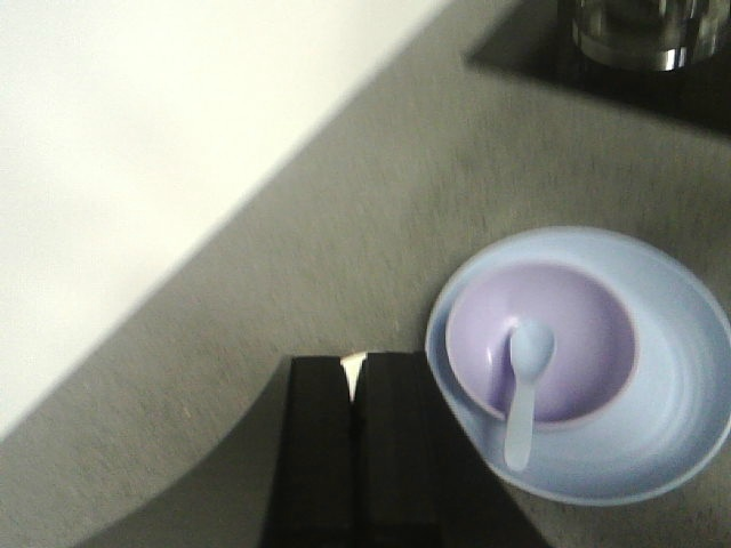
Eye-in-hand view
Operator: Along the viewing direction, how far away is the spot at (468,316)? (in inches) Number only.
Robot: 18.2
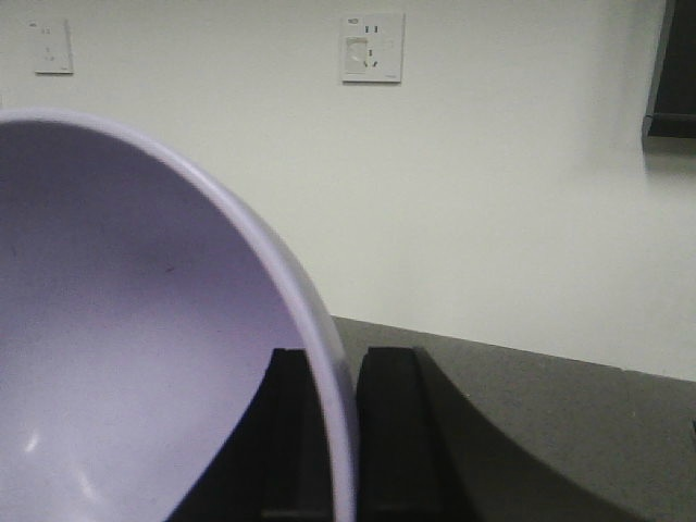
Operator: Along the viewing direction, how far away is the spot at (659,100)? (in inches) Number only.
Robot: 22.9
